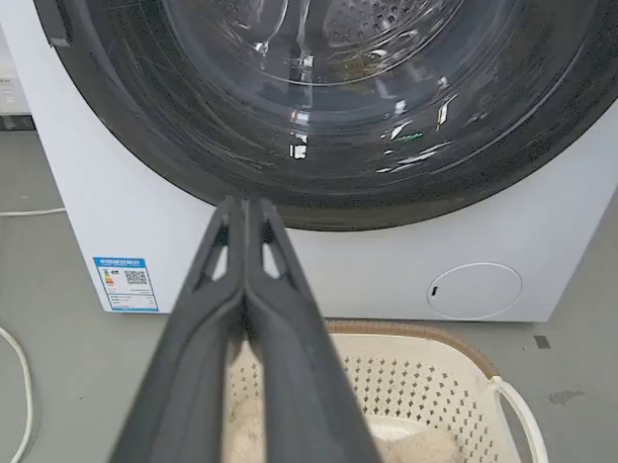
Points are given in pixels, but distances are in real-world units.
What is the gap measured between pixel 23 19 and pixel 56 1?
66 mm

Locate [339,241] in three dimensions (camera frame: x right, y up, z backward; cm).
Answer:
(3.4, -1.1, -59.0)

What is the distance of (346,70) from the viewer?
1.577 ft

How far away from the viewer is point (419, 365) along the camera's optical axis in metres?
0.555

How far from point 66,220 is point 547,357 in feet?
2.644

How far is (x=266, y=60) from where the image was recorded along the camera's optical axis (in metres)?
0.475

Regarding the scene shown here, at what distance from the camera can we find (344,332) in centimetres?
53.0

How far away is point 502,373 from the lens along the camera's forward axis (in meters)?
0.676

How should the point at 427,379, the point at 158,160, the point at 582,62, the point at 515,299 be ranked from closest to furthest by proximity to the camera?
the point at 582,62
the point at 158,160
the point at 427,379
the point at 515,299

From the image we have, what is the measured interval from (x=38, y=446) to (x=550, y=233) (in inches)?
25.47

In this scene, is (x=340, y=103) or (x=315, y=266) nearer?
(x=340, y=103)

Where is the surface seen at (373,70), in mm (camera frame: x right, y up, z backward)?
(62, 157, -479)

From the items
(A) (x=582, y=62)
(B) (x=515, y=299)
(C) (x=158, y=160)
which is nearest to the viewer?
(A) (x=582, y=62)

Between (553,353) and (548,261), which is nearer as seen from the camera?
(548,261)

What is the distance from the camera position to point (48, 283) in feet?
2.514

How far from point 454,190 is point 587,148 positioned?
0.480ft

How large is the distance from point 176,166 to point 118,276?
0.782 ft

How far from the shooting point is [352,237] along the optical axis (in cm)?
58.6

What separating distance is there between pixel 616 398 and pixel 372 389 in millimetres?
316

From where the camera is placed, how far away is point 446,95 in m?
0.458

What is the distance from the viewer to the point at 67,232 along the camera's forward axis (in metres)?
0.857

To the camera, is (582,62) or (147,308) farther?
(147,308)

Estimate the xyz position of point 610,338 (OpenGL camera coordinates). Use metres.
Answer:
(0.407, -0.144, -0.719)
